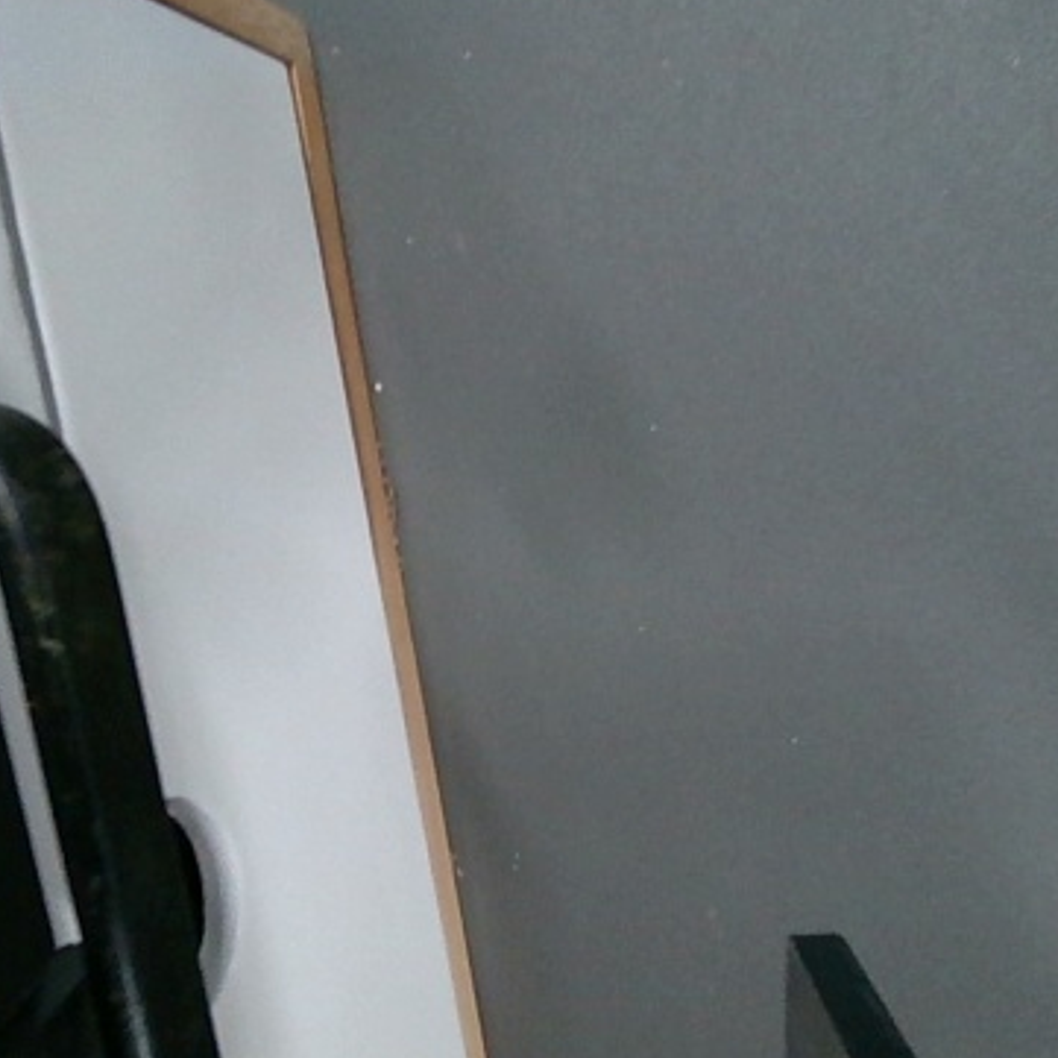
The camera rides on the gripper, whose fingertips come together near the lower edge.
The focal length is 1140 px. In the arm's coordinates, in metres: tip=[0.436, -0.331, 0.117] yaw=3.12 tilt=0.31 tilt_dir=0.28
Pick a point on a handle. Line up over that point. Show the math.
Handle: at (65, 657)
Spot straight below the gripper: (640, 741)
Offset right in the picture ~ -0.030 m
Offset up in the picture ~ 0.060 m
Picture right, in the arm's axes = (cos(yaw), sin(yaw)) = (cos(3.12), sin(3.12)) = (-1.000, 0.022)
Picture up, in the arm's axes = (-sin(yaw), cos(yaw)) = (-0.022, -1.000)
Move = offset right * picture right + offset up * picture up = -0.030 * (-1.000, 0.022) + 0.060 * (-0.022, -1.000) = (0.029, -0.061) m
Goal = tip + move = (0.436, -0.331) + (0.029, -0.061) = (0.465, -0.392) m
Distance to move = sqrt(0.029**2 + (-0.061)**2) = 0.068 m
Lined up before moving (within 0.02 m)? 0.068 >= 0.02, so no
